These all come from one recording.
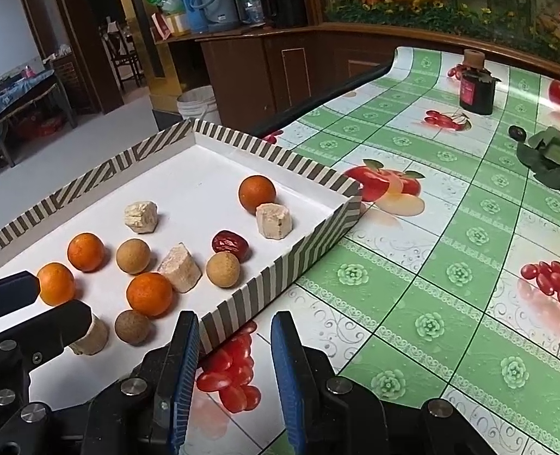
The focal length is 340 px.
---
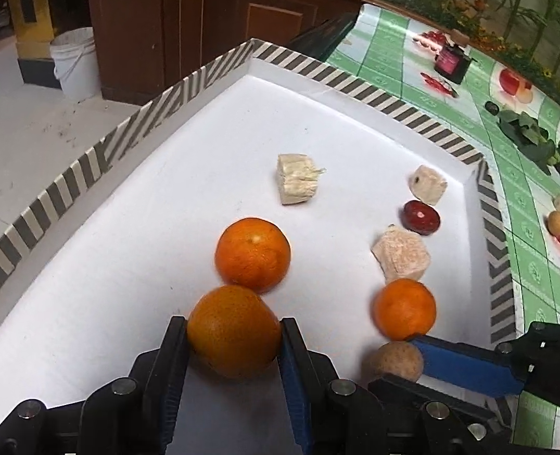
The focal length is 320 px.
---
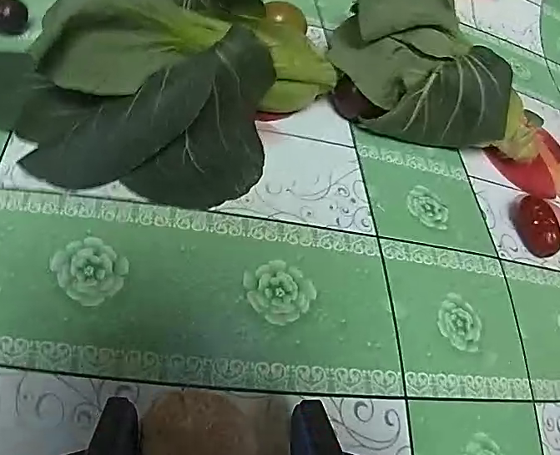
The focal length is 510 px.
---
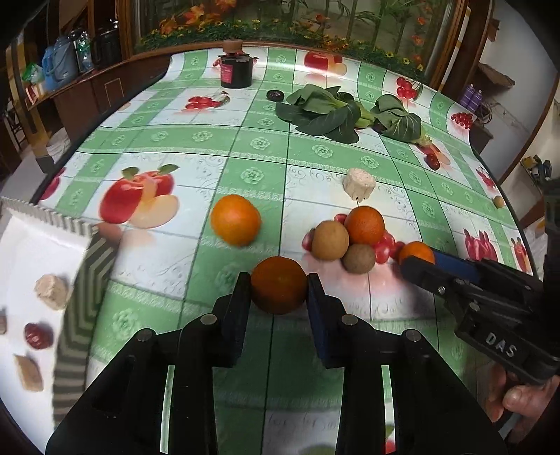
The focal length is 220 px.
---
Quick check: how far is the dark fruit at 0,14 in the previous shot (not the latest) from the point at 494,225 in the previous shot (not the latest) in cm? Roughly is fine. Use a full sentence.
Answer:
The direct distance between the dark fruit at 0,14 in the previous shot (not the latest) and the point at 494,225 in the previous shot (not the latest) works out to 24cm.
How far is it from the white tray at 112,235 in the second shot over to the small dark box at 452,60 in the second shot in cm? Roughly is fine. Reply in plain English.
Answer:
Straight-line distance, the white tray at 112,235 in the second shot to the small dark box at 452,60 in the second shot: 57cm.
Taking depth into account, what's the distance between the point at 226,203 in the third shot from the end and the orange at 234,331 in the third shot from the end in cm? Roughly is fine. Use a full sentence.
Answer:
Going straight from the point at 226,203 in the third shot from the end to the orange at 234,331 in the third shot from the end covers 9cm.
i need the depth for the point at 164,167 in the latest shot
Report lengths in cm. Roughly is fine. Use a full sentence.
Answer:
The point at 164,167 in the latest shot sits 19cm from the camera.
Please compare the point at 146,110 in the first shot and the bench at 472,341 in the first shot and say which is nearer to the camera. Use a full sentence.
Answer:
Between the point at 146,110 in the first shot and the bench at 472,341 in the first shot, the lens is nearest to the bench at 472,341 in the first shot.
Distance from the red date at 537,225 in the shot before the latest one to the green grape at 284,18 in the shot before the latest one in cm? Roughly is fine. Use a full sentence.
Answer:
From the green grape at 284,18 in the shot before the latest one to the red date at 537,225 in the shot before the latest one it is 14cm.
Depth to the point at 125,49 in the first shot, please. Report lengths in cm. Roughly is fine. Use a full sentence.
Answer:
Along the camera's viewing axis, the point at 125,49 in the first shot is 361cm out.
